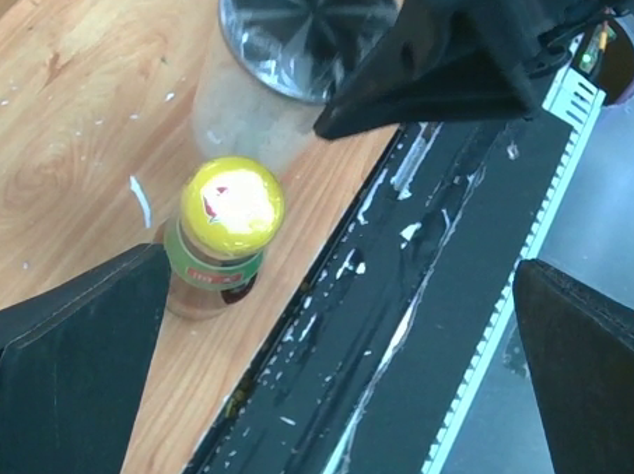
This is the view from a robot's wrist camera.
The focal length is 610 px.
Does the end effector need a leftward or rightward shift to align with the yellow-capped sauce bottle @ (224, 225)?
left
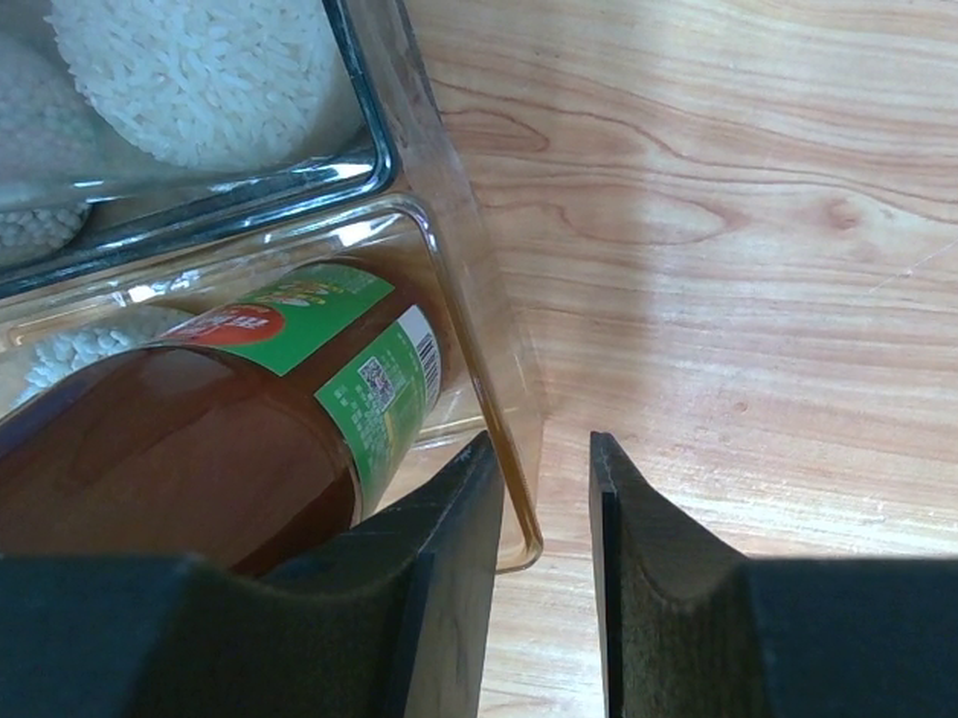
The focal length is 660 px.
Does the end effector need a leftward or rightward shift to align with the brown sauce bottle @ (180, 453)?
left
